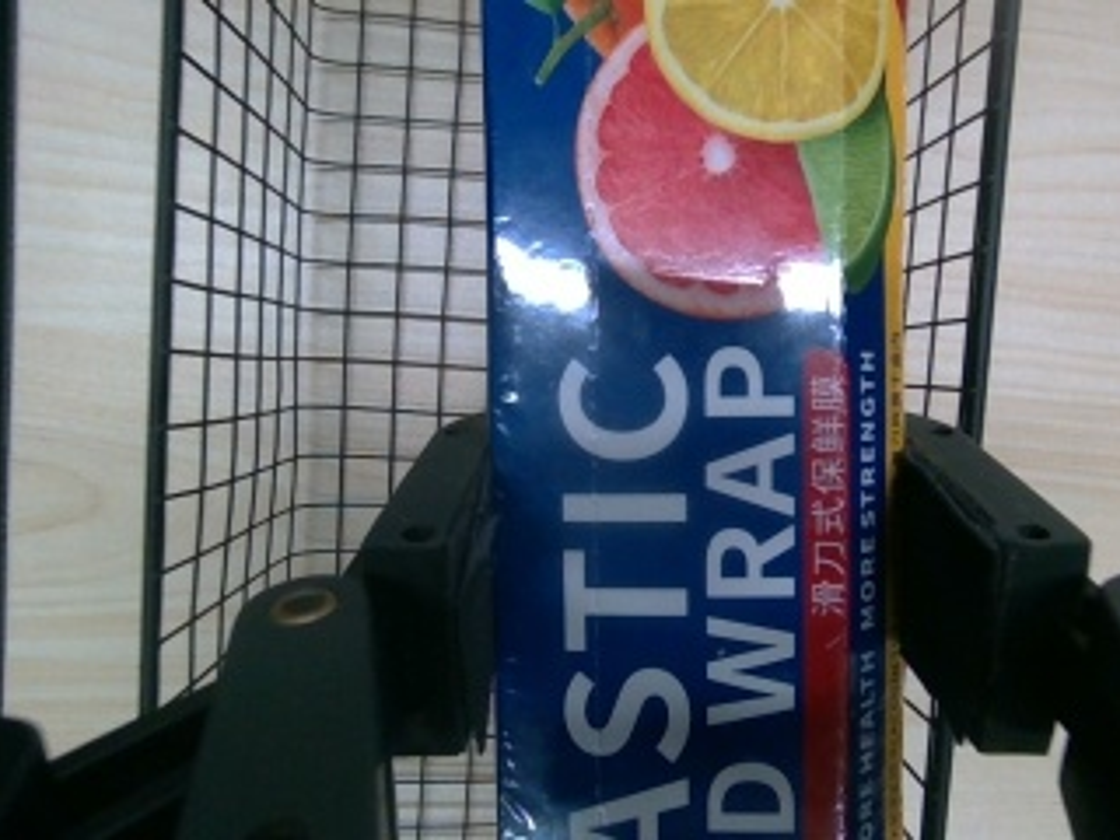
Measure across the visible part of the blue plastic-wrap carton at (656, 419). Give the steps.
Physical size: about 4.0 cm
Edges: (490, 421), (900, 418)
Apparent size = sqrt((900 - 490)^2 + (421 - 418)^2) = 410 px
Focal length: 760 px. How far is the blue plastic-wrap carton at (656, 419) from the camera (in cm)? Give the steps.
Distance from the camera = focal length * physical size / apparent size = 760 * 4.0 / 410 = 7.4 cm
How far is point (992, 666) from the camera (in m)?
0.069
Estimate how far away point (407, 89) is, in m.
0.201
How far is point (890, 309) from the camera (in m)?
0.074
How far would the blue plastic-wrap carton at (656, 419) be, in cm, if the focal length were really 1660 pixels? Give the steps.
Distance from the camera = focal length * physical size / apparent size = 1660 * 4.0 / 410 = 16.2 cm
